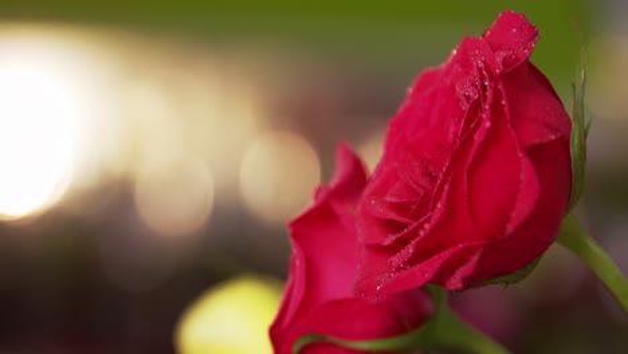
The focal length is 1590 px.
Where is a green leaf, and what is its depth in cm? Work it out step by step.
Position in the image: (579, 134)
Endpoints: (570, 209), (583, 50)
Apparent size = sqrt((583 - 570)^2 + (209 - 50)^2) = 160 px
Actual size ≈ 3.4 cm
Depth = focal length * actual size / apparent size = 1590 * 3.4 / 160 = 33.8 cm
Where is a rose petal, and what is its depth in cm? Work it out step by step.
Position in the image: (537, 220)
Endpoints: (473, 283), (568, 145)
Apparent size = sqrt((568 - 473)^2 + (283 - 145)^2) = 168 px
Actual size ≈ 3.4 cm
Depth = focal length * actual size / apparent size = 1590 * 3.4 / 168 = 32.2 cm
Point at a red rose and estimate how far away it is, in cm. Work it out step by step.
Position in the image: (467, 170)
Endpoints: (405, 288), (534, 28)
Apparent size = sqrt((534 - 405)^2 + (288 - 28)^2) = 290 px
Actual size ≈ 6.0 cm
Depth = focal length * actual size / apparent size = 1590 * 6.0 / 290 = 32.9 cm
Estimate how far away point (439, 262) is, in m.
0.32
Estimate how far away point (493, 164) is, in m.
0.32
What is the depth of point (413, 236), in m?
0.33
